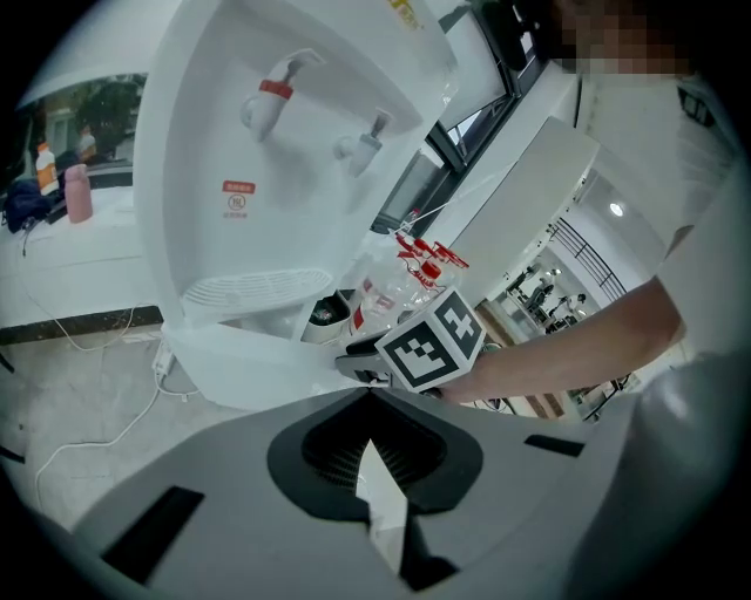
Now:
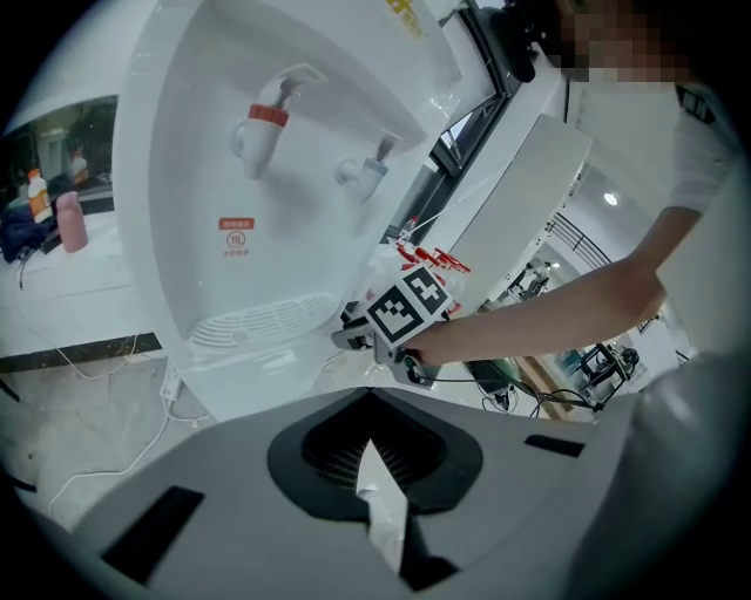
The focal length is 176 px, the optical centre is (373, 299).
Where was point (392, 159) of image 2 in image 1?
[388, 139]
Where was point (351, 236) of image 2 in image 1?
[346, 211]
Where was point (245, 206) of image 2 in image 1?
[248, 172]
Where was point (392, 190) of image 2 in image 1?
[388, 169]
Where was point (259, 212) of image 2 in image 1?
[261, 179]
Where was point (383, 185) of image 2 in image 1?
[377, 161]
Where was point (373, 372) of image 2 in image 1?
hidden
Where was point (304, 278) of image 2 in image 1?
[299, 249]
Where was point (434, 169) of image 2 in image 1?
[439, 164]
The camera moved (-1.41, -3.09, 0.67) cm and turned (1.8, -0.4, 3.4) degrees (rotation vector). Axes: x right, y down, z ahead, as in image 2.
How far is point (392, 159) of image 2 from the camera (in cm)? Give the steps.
Same point in image 1: (388, 139)
Lens distortion: too large to triangulate
Estimated depth ≈ 18.5 cm
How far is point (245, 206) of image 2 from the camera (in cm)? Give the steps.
Same point in image 1: (248, 172)
Lens distortion: too large to triangulate
Estimated depth ≈ 13.2 cm
